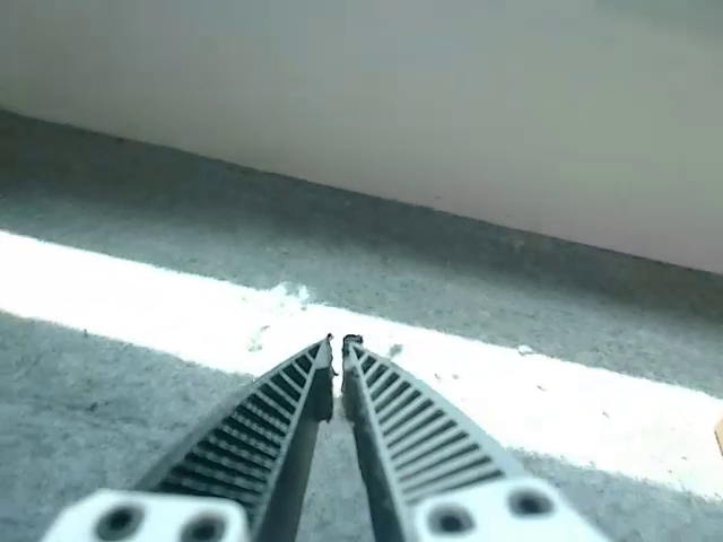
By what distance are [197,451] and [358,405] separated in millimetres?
33

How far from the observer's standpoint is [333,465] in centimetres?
27.0

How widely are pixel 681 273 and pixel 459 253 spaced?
0.23m

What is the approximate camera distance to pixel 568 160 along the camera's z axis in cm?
46.0

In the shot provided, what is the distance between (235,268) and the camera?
1.247ft

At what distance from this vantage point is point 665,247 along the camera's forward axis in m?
0.50

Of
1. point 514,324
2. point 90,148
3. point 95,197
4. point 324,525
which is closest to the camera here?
point 324,525

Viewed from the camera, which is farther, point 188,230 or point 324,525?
point 188,230

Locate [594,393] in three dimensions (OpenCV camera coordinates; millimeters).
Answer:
(159, 84, 348)

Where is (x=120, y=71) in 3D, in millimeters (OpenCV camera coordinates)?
(-219, -181, 465)

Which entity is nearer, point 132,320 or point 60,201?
point 132,320

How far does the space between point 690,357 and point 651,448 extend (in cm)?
11.8

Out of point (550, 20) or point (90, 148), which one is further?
point (90, 148)

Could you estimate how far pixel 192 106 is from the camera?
1.562 feet

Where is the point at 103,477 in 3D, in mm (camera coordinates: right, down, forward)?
(-123, 99, 244)

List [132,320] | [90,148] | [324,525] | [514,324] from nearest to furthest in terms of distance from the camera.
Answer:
[324,525] < [132,320] < [514,324] < [90,148]

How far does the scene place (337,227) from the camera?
0.45m

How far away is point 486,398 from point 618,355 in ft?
0.42

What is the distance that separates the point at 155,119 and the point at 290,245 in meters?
0.20

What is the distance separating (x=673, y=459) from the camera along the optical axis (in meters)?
0.32

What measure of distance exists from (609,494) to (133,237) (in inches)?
14.20

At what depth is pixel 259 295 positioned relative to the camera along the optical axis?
1.188ft

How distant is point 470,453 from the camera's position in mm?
86
